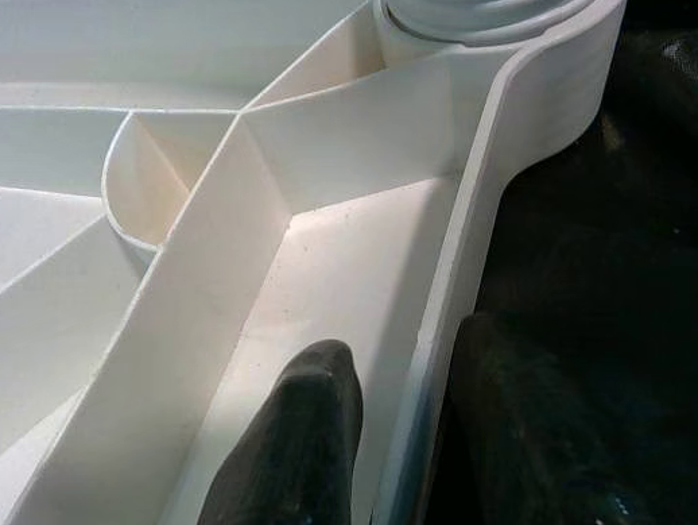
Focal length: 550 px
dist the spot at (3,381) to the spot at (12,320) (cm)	1.5
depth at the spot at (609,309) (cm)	10.8
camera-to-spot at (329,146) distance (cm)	14.1
